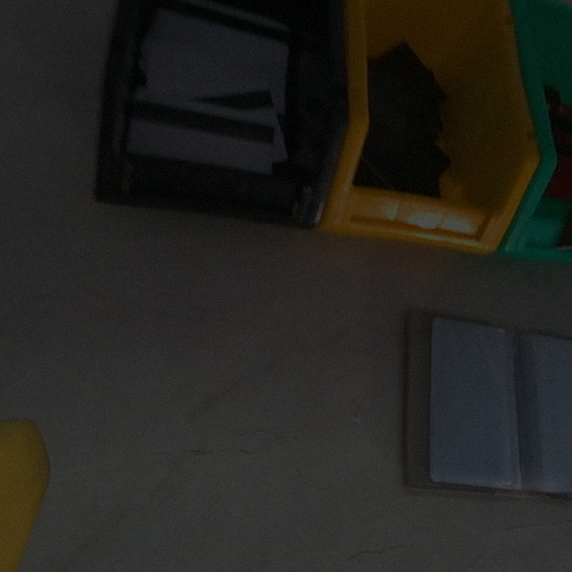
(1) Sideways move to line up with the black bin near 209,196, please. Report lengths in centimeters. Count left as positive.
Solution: 5.4
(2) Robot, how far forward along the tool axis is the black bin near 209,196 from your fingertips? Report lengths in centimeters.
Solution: 19.9
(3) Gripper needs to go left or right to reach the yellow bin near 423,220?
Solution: right
